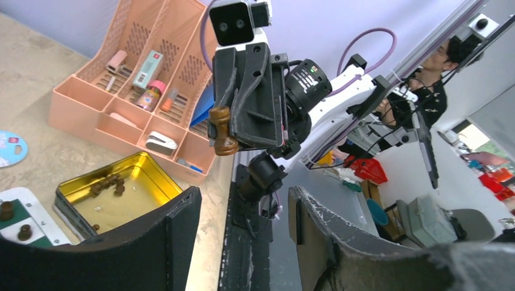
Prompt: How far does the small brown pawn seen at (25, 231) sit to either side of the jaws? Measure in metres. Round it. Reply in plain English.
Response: That's 0.32 metres to the left.

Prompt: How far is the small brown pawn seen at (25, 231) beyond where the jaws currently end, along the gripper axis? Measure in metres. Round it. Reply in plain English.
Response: 0.08 metres or so.

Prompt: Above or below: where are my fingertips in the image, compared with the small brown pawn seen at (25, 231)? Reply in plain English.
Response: In the image, the fingertips are above the small brown pawn seen at (25, 231).

